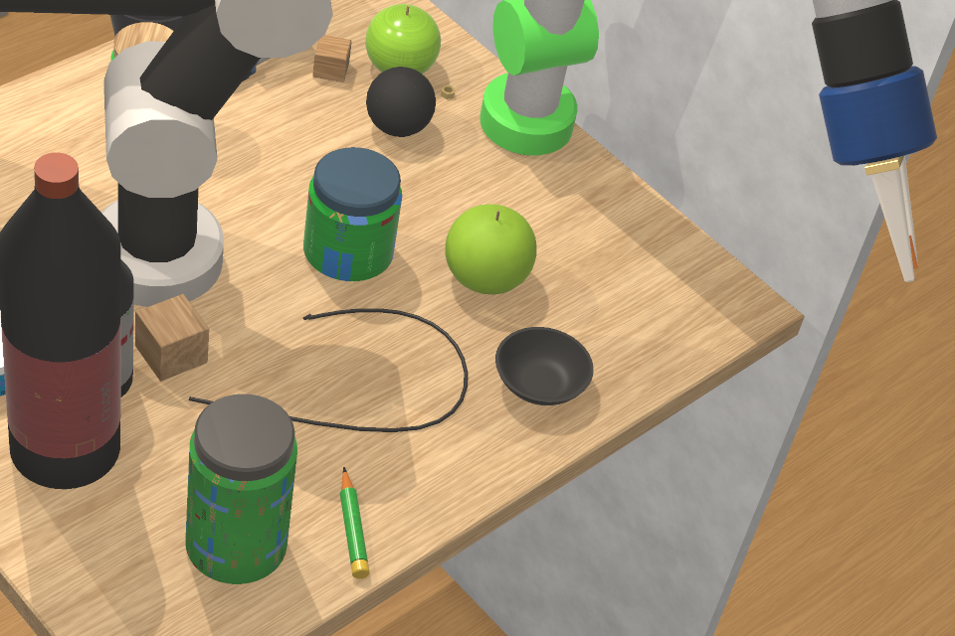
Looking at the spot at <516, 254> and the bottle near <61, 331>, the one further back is the spot at <516, 254>.
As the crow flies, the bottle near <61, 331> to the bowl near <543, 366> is 0.46 m.
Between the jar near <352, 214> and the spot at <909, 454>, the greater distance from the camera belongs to the spot at <909, 454>.
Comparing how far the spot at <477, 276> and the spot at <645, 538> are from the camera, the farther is the spot at <645, 538>.
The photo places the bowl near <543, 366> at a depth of 1.69 m.
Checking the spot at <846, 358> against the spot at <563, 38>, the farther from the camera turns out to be the spot at <846, 358>.
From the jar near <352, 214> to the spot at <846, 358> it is 1.50 m.
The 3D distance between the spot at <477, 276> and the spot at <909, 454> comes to 1.36 m.
